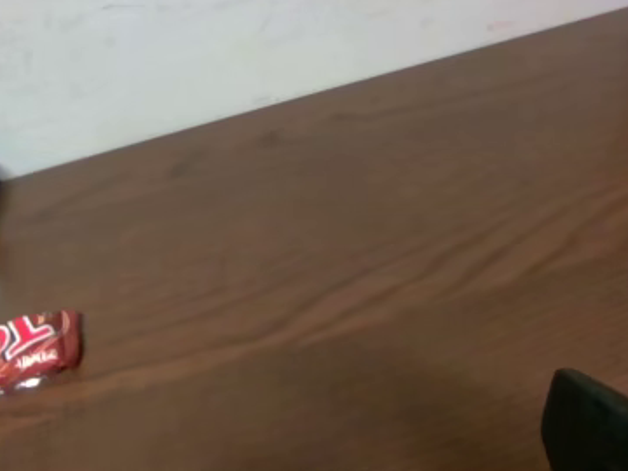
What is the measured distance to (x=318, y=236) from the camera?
40.0 cm

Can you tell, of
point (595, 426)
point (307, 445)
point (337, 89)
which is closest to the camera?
point (595, 426)

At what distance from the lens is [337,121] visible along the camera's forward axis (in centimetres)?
54.4

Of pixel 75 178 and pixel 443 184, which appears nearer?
pixel 443 184

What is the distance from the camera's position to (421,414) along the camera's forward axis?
27.4 cm

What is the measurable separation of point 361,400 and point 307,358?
0.041 m

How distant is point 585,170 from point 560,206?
4.8cm

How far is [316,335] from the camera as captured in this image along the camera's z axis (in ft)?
1.063

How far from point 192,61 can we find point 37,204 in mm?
207

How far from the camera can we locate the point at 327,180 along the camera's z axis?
458 mm

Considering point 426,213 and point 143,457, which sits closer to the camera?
point 143,457

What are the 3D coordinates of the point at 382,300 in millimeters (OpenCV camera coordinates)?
(39, 38, 339)

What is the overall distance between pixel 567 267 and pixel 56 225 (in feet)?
1.288

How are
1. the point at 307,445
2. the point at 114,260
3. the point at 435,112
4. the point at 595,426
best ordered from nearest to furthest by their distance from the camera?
the point at 595,426, the point at 307,445, the point at 114,260, the point at 435,112

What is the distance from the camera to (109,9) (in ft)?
1.669

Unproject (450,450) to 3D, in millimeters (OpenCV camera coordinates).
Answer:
(59, 94, 257)

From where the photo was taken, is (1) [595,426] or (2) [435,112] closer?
(1) [595,426]

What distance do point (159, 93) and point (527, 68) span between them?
362 millimetres

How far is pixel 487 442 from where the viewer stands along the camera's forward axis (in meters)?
0.259

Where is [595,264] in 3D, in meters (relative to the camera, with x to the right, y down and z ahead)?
(0.157, 0.016, 0.337)

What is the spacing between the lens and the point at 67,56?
1.706 ft

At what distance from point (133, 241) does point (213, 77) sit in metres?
0.220

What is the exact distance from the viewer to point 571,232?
0.363 meters
